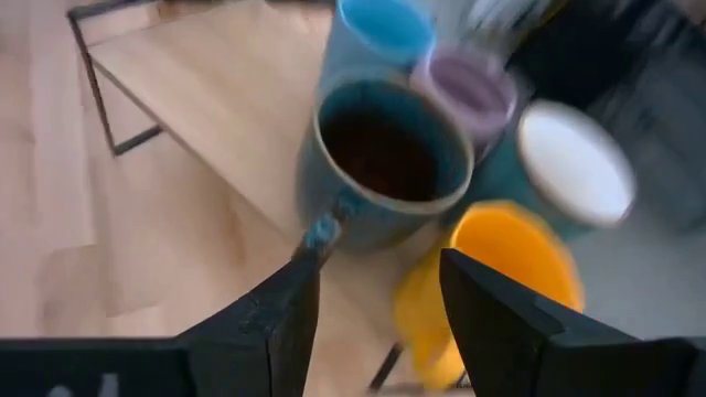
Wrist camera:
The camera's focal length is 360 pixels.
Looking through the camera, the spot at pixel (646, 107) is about 90.0 inches away.
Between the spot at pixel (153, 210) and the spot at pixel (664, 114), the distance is 114.5 inches.
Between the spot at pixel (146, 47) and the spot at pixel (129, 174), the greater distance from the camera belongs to the spot at pixel (129, 174).
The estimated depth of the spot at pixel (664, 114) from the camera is 87.8 inches.
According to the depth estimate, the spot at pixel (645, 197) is 90.0 inches from the camera.
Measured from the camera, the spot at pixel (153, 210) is 15.6 inches away.
